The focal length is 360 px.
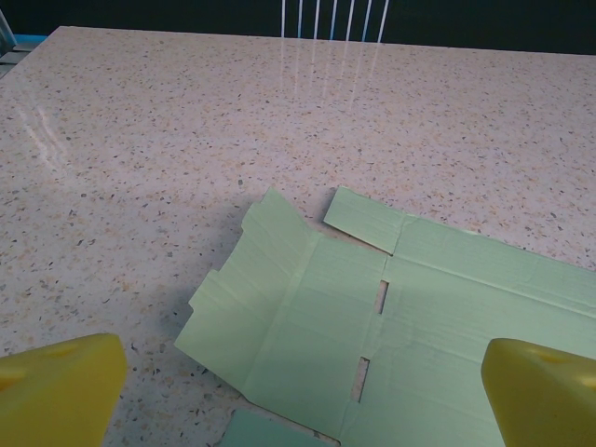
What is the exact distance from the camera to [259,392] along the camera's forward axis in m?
0.156

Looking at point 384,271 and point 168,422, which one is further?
point 384,271

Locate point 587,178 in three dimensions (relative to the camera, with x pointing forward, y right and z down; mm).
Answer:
(271, 218, -34)

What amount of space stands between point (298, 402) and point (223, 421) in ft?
0.104

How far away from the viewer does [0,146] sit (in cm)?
25.6

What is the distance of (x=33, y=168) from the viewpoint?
24.3 cm

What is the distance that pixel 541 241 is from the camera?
0.738ft

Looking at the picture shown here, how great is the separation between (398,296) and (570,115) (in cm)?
28.0

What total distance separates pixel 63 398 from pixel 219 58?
0.360 metres

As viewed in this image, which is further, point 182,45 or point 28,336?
point 182,45

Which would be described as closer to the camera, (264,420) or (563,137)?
(264,420)

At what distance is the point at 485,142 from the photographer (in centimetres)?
29.3

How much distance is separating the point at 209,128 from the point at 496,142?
232mm

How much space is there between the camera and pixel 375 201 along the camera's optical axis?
0.240 meters

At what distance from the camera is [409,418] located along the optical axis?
0.501ft

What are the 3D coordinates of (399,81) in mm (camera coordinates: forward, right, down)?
(356, 100, -139)

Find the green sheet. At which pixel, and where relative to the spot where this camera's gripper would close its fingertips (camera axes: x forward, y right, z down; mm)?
(391, 317), offset (91, 46, 14)

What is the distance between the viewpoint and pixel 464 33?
1.340 ft
